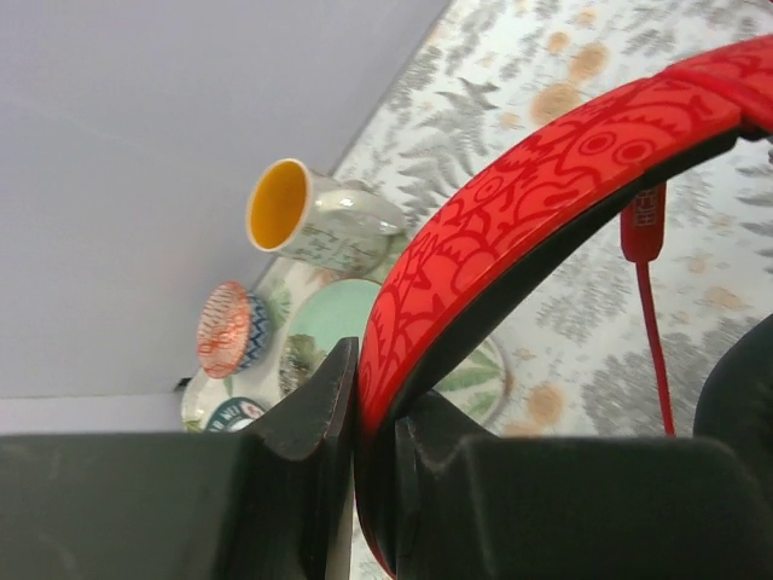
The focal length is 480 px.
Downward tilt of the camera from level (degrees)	50 deg
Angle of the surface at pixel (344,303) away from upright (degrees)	74 deg
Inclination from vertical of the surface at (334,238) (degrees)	1 deg
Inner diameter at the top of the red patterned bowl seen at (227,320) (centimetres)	10.9cm
